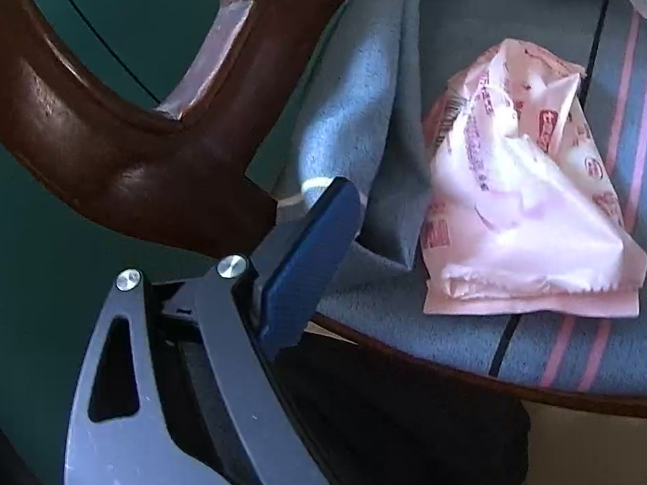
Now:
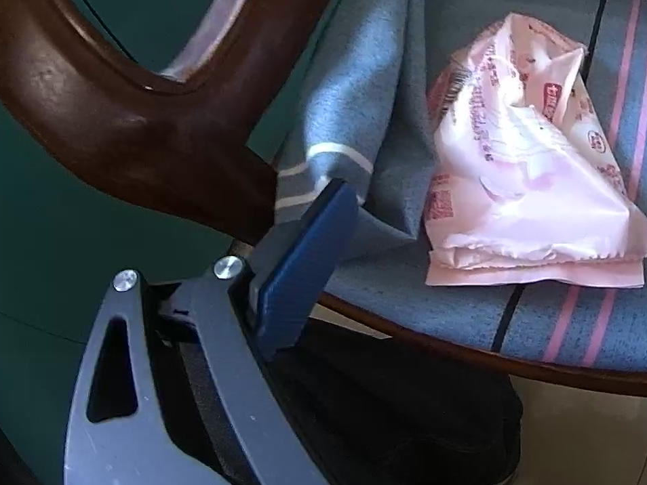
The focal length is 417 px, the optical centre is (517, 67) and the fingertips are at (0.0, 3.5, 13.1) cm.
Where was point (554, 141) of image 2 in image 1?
[548, 173]
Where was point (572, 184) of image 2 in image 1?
[566, 215]
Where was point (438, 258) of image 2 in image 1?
[435, 287]
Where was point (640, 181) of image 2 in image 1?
[638, 207]
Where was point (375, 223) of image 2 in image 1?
[370, 256]
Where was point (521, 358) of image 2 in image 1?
[519, 382]
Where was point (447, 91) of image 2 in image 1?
[443, 119]
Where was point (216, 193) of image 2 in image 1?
[216, 224]
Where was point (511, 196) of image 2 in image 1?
[506, 225]
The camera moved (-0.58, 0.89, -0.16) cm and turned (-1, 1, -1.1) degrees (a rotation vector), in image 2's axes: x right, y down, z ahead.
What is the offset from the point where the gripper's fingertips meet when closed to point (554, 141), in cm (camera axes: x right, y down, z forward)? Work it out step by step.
In image 1: (548, 173)
Lens distortion: small
Without the rotation = (548, 173) rotated by (1, -1, 1.1) degrees = (539, 166)
Parallax in y = 166 − 141 = 25 px
Pixels from centre = 166 − 67 = 99 px
Depth = (focal length × move down − pixels from centre × move ahead) / parallax = (417 × 0.89 − 99 × (-0.16)) / 25 = (371.13 − (-15.84)) / 25 = 386.97 / 25 = 15.5 cm
Right of the camera = (x − centre x) × depth / focal length = (554 − 517) × 15.5 / 417 = 1.4 cm
Down from the camera = (y − centre y) × depth / focal length = (141 − 67) × 15.5 / 417 = 2.8 cm
Offset = (right, down, depth) − fingertips = (1.4, 2.8, 15.5) − (0.0, 3.5, 13.1) = (1.4, -0.7, 2.4) cm
Between the fingers? no
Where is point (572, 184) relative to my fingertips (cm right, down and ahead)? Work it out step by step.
In image 1: (566, 215)
Lens distortion: too large to triangulate
Depth by eye ≈ 14.2 cm
Right of the camera = (x − centre x) × depth / focal length = (572 − 517) × 14.2 / 417 = 1.9 cm
Down from the camera = (y − centre y) × depth / focal length = (184 − 67) × 14.2 / 417 = 4.0 cm
Offset = (right, down, depth) − fingertips = (1.9, 4.0, 14.2) − (0.0, 3.5, 13.1) = (1.9, 0.5, 1.1) cm
Between the fingers? maybe
